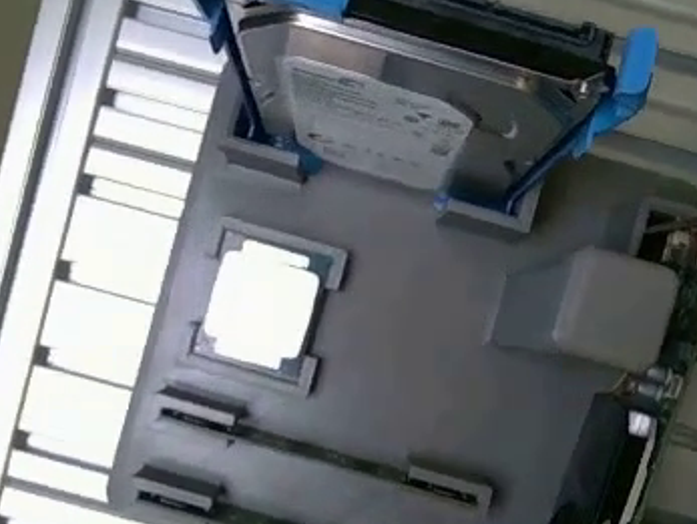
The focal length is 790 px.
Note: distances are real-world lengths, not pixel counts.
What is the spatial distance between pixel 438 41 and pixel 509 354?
0.18 meters

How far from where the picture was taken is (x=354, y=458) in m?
0.34

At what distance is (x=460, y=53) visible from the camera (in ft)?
0.67

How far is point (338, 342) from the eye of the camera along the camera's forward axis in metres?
0.34

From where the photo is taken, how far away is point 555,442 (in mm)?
340

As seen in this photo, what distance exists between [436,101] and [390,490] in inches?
7.15

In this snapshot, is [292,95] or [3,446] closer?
[292,95]

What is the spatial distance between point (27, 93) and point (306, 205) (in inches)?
5.30

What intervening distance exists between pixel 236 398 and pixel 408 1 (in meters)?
0.20

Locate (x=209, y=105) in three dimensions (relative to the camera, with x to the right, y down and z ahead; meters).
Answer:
(-0.062, -0.069, 0.360)

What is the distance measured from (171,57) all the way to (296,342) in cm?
14.1

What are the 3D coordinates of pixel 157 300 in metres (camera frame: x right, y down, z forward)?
(-0.084, 0.017, 0.349)

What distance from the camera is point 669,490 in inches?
13.73

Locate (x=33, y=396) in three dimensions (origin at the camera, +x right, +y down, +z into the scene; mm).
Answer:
(-143, 61, 350)

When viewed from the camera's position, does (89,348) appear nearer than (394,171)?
No

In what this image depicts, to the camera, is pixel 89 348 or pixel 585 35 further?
pixel 89 348

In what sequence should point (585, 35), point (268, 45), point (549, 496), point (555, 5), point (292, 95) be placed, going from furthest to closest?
point (555, 5) → point (549, 496) → point (292, 95) → point (268, 45) → point (585, 35)

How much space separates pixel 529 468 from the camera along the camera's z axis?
339 mm

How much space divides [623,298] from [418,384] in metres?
0.15

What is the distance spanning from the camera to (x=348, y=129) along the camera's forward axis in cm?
28.5

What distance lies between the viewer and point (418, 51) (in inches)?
8.15

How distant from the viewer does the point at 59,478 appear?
0.35 metres

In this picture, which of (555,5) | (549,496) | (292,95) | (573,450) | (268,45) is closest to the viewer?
(268,45)
